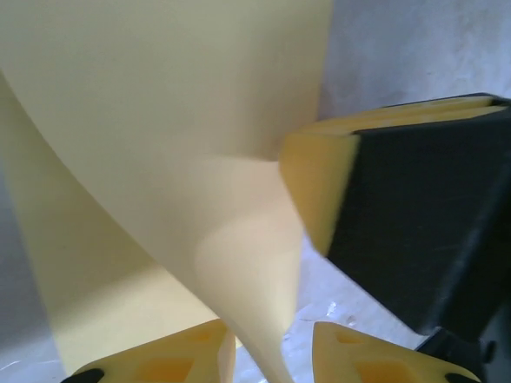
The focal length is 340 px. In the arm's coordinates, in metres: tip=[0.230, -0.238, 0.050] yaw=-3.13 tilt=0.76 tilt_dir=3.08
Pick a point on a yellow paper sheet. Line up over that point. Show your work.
Yellow paper sheet: at (167, 102)
Going straight down, the gripper lands at: (199, 271)
Gap right in the image ~ -0.002 m
Gap up in the image ~ 0.057 m
Image right, in the arm's axes = (cos(yaw), sin(yaw)) = (cos(-3.13), sin(-3.13)) = (-1.000, -0.012)
Image up, in the arm's axes = (-sin(yaw), cos(yaw)) = (0.012, -1.000)
Move = gap right * image right + gap up * image up = -0.002 * (-1.000, -0.012) + 0.057 * (0.012, -1.000) = (0.003, -0.057) m
New position = tip + move = (0.230, -0.238) + (0.003, -0.057) = (0.233, -0.295) m
Distance to move = sqrt(0.003**2 + (-0.057)**2) = 0.057 m
Lined up already (within 0.02 m)? 0.057 >= 0.02, so no
